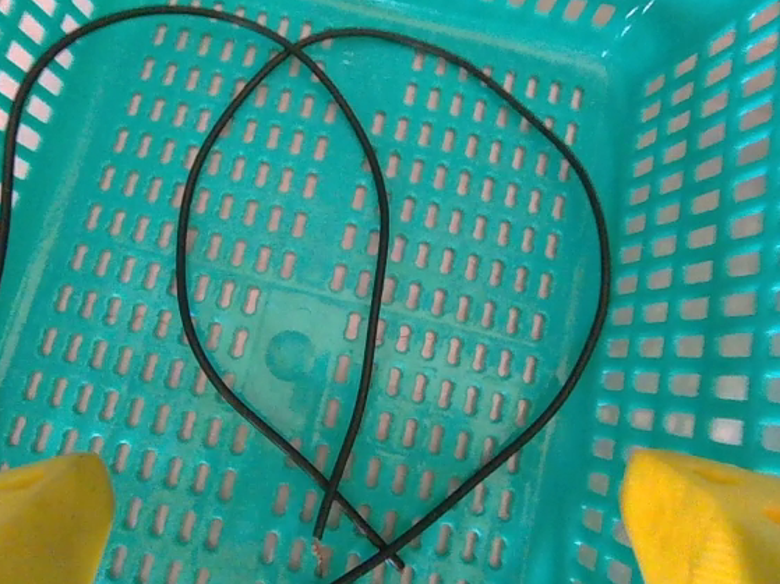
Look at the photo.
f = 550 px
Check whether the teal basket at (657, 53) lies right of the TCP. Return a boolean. true
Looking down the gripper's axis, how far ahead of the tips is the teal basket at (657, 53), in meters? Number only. 0.140
